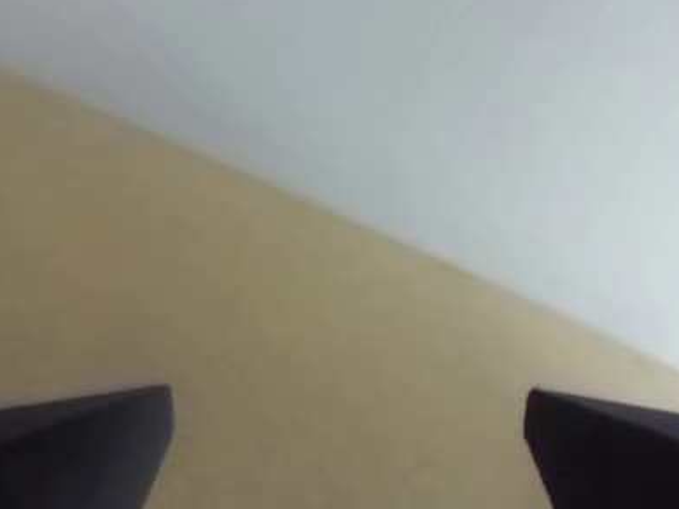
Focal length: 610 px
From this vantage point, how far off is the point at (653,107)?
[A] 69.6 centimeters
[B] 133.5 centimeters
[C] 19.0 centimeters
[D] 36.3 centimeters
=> A
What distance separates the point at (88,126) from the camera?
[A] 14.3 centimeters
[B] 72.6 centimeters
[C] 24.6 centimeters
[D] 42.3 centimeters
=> D
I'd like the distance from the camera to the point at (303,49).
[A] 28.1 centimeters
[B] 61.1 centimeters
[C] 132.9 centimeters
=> B
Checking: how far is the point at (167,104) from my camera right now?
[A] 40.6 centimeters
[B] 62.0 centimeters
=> B
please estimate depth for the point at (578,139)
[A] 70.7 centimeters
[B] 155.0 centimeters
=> A
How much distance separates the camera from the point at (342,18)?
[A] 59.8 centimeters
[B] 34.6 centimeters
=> A
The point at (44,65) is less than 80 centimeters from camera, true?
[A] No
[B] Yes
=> B
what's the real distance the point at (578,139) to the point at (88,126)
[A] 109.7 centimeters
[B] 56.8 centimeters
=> B
